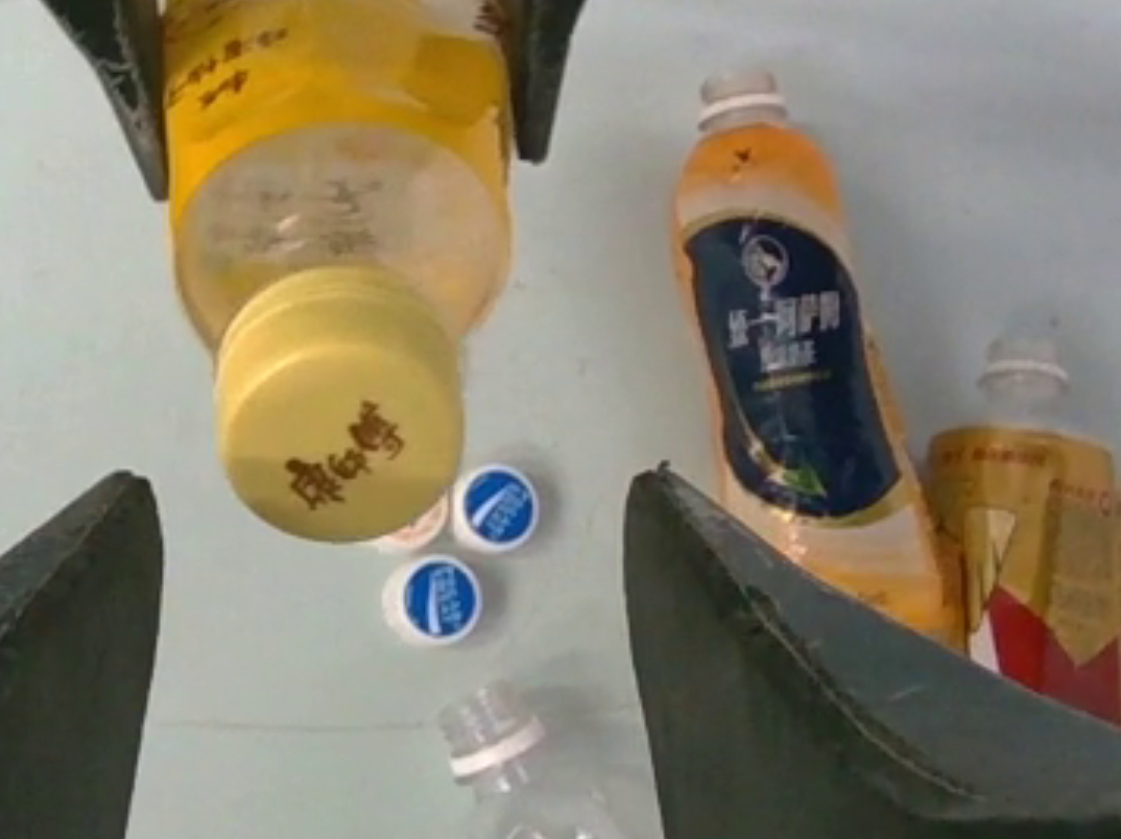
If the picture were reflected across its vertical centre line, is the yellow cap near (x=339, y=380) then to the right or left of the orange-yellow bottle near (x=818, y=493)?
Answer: right
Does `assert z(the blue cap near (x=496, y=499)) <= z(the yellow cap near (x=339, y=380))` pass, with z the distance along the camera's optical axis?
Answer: no
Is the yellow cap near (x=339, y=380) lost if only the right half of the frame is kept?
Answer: yes
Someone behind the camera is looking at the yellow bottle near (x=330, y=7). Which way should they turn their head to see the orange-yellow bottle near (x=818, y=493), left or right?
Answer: right
